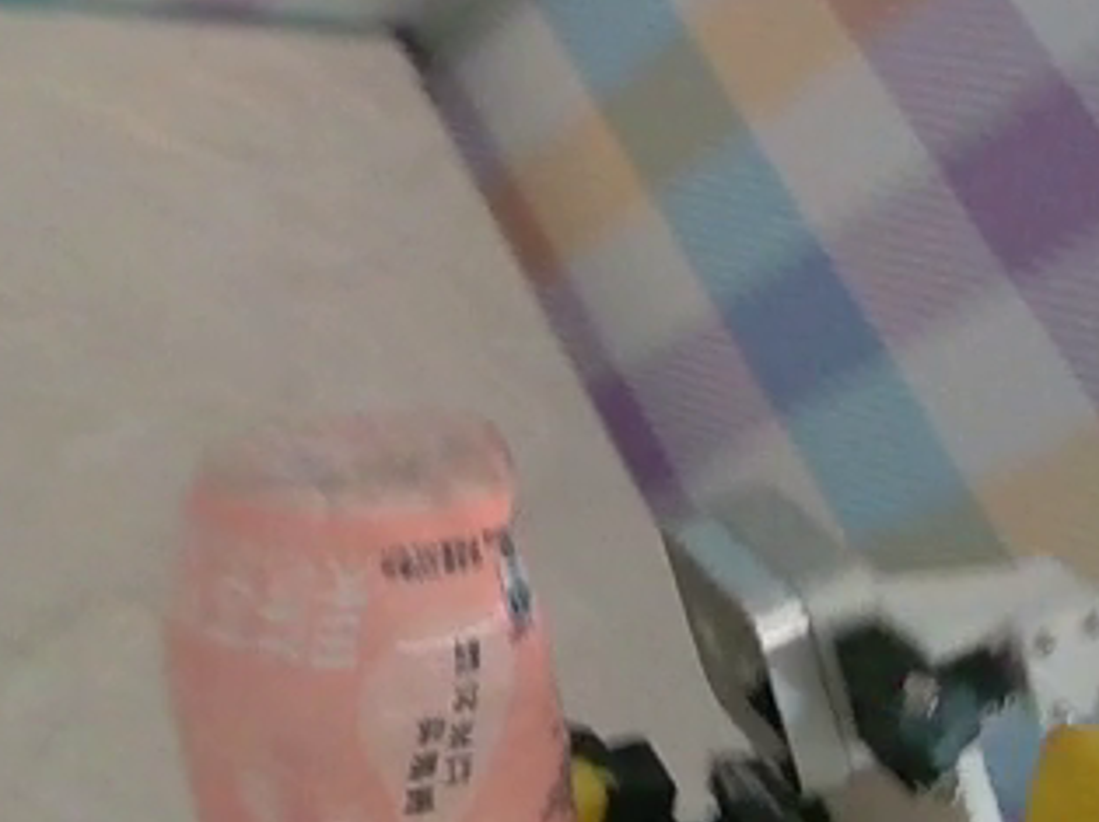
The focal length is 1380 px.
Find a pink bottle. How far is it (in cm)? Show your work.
Location: (379, 732)
Endpoints: (197, 805), (565, 737)
Apparent size = √((565 - 197)² + (805 - 737)²) = 374 px
Actual size ≈ 6.1 cm
Depth = focal length × actual size / apparent size = 1380 × 6.1 / 374 = 22.5 cm
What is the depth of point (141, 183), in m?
0.755
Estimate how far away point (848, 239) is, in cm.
86.6
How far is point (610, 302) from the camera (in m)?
0.987
